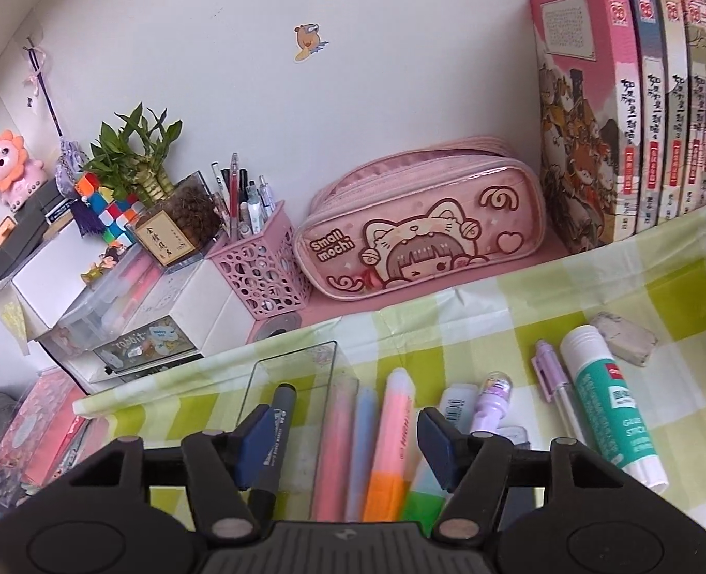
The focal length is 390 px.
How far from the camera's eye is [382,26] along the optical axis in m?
0.29

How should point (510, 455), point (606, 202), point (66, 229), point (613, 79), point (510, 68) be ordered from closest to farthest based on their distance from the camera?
point (510, 455) → point (613, 79) → point (606, 202) → point (510, 68) → point (66, 229)

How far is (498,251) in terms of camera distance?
0.32m

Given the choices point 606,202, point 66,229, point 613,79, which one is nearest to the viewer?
point 613,79

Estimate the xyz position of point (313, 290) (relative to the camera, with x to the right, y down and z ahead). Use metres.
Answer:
(-0.044, 0.003, 0.435)

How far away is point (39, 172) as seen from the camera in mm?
347

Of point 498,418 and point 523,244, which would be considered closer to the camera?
point 498,418

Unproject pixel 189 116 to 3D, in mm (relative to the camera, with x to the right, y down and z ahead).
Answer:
(-173, -187, 360)

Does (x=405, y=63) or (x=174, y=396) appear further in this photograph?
(x=174, y=396)

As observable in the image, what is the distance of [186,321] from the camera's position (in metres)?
0.33

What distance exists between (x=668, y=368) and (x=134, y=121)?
510 mm

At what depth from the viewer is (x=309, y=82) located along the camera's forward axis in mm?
336

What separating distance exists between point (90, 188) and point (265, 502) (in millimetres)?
384

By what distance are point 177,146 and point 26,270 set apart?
21.3cm

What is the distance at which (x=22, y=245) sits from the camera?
0.30m

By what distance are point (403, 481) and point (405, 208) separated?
206 millimetres

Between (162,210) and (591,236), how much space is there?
38.4 centimetres

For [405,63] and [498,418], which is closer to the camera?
[498,418]

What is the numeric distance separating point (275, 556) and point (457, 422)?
0.621 ft

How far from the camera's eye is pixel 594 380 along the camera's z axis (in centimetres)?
17.8

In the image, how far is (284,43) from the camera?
0.31 metres

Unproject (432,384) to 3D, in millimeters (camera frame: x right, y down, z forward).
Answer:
(56, 68, 264)

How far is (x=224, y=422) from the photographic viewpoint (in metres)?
0.32
